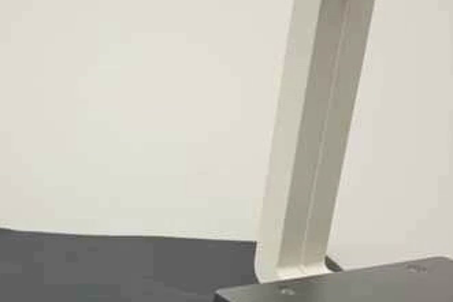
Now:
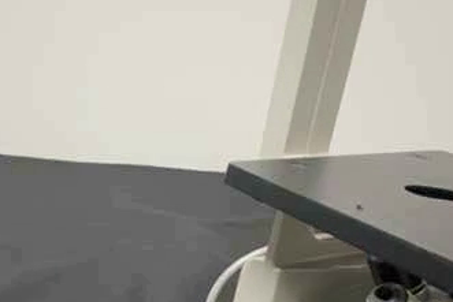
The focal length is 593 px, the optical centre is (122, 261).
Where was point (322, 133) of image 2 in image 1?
[316, 241]
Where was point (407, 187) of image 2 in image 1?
out of view
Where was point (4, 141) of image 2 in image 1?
[19, 218]
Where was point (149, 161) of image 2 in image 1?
[163, 233]
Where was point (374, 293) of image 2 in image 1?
out of view
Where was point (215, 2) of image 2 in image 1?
[221, 79]
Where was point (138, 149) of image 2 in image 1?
[151, 221]
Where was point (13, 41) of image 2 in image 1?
[25, 124]
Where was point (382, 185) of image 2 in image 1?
out of view
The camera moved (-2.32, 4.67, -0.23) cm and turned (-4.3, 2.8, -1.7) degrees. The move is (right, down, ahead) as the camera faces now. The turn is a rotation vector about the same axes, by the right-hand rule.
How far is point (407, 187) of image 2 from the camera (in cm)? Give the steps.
In image 1: out of view, so can't triangulate
Depth by eye ≈ 30.7 cm
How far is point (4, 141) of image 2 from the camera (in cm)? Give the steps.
In image 1: (19, 218)
Lens distortion: small
Corrected for the turn = (19, 218) rotated by (4.3, -2.8, 1.7) degrees = (-10, 169)
Disparity in y = 169 - 141 = 28 px
Pixels from centre = 169 - 261 = -92 px
Depth = (focal length * move down - pixels from centre * move ahead) / disparity = (593 * 4.67 - (-92) * (-0.23)) / 28 = (2769.31 - 21.16) / 28 = 2748.15 / 28 = 98.1 cm
